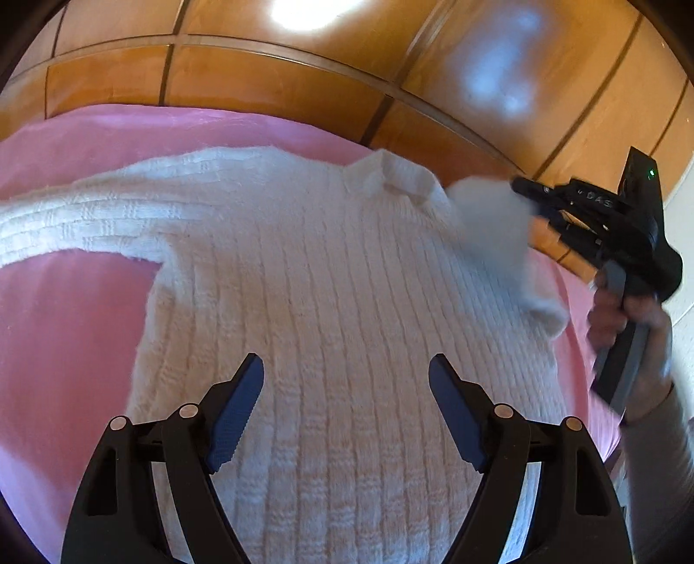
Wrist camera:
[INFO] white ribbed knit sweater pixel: (325, 269)
